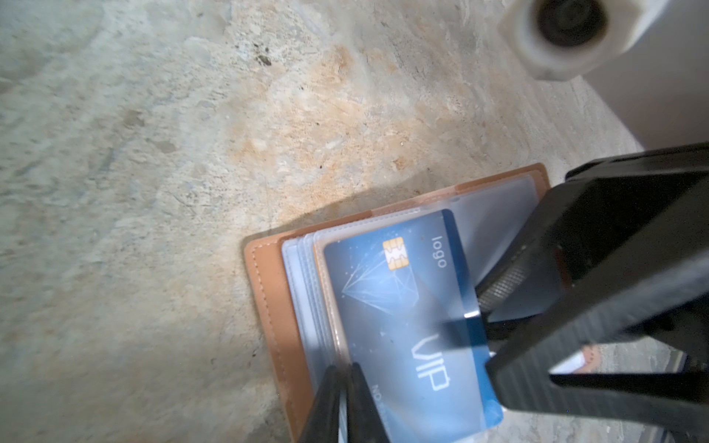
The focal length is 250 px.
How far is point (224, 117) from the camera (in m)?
0.104
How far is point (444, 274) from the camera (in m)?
0.098
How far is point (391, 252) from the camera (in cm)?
9.7
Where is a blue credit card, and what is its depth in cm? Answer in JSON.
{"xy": [397, 270], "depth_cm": 9.7}
